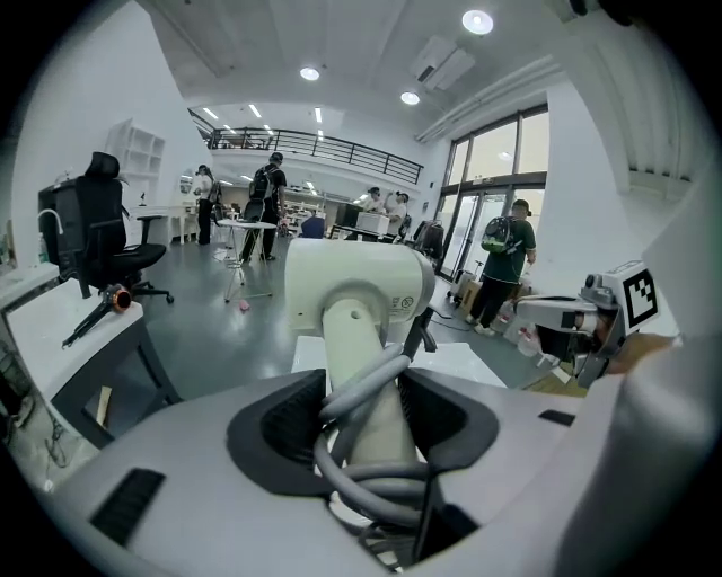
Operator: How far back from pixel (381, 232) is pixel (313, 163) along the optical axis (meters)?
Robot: Estimated 2.23m.
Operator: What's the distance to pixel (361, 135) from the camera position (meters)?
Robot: That's 4.66m.
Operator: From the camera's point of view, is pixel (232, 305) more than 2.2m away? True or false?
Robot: false
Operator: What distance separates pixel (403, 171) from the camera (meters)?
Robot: Its depth is about 5.24m.
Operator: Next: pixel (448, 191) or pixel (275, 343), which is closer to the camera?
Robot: Pixel (275, 343) is nearer.
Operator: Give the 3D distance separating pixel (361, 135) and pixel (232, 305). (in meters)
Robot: Somewhere around 6.46m.
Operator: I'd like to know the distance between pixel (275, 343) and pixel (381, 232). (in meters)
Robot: Roughly 1.99m in a straight line.
